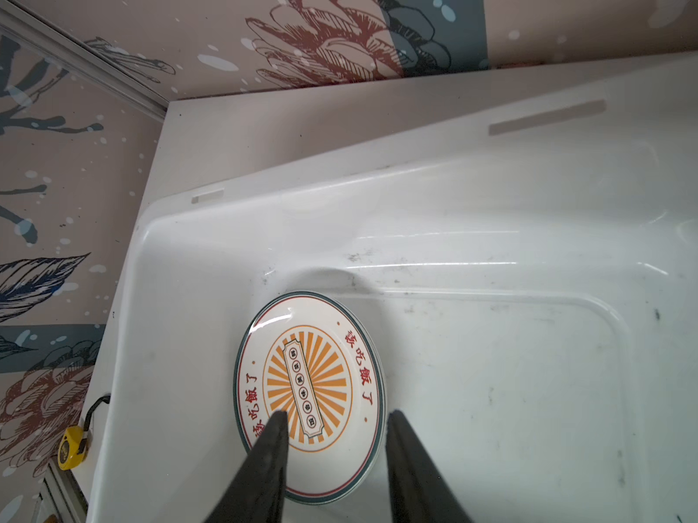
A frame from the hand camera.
What's the depth of the point at <381, 419> in this frame? In cm, please. Answer in a sentence.

The z-distance from the camera to the point at <381, 419> is 24.6 cm.

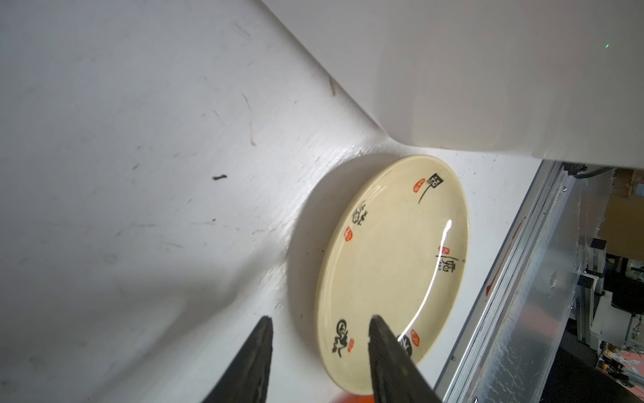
What's the depth of the point at <219, 376> in this frame? In cm, please. Answer in a sentence.

The z-distance from the camera to the point at <219, 376> is 10.9 cm.

